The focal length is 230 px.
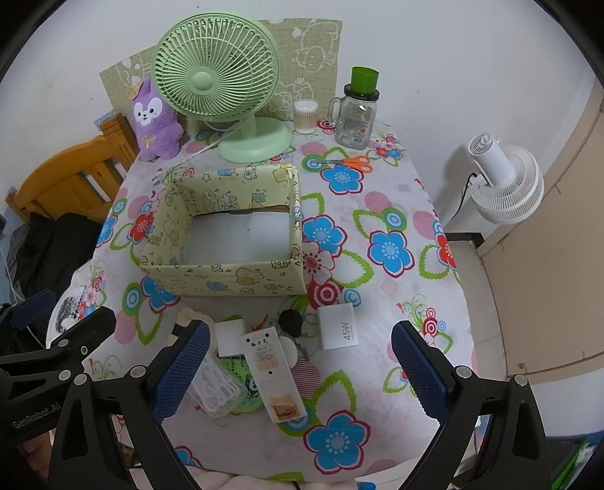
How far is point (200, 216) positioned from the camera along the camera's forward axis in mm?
380

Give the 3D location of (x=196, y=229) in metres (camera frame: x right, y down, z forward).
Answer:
(-0.177, -0.049, 0.369)

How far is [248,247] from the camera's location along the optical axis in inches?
13.95

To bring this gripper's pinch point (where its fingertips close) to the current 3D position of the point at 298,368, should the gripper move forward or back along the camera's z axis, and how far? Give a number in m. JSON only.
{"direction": "forward", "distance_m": 0.152}

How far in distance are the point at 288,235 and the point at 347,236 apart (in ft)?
0.312

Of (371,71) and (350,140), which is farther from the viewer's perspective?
(350,140)

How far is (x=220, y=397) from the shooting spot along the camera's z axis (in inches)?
9.24

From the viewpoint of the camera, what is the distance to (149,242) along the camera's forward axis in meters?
0.255

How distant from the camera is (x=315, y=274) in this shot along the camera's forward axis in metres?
0.342

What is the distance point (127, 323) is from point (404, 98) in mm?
813

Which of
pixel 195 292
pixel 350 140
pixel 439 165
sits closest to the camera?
pixel 195 292

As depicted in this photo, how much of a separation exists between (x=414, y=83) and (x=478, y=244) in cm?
118.5

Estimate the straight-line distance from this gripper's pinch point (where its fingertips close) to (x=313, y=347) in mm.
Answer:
185

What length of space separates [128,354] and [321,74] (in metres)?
0.697

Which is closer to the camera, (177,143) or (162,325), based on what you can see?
(162,325)

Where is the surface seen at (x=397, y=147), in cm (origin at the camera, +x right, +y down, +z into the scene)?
(24.1, -27.5, 49.4)

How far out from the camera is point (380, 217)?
391 millimetres

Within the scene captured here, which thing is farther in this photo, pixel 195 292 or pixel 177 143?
pixel 177 143

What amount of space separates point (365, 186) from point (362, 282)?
0.657 feet

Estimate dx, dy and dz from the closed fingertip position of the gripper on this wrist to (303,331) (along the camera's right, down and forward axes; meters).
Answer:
(0.003, 0.064, 0.175)

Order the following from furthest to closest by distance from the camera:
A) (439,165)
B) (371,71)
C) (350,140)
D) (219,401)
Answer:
(439,165), (350,140), (371,71), (219,401)

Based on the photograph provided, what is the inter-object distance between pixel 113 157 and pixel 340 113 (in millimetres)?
704

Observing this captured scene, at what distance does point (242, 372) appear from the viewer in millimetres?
270

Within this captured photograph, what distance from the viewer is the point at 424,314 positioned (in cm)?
31.0

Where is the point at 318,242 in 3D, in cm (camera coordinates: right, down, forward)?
(2.9, -2.4, 36.7)

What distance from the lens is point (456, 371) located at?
64 mm

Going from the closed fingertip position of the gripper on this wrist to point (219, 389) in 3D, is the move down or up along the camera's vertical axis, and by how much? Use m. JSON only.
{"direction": "down", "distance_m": 0.125}
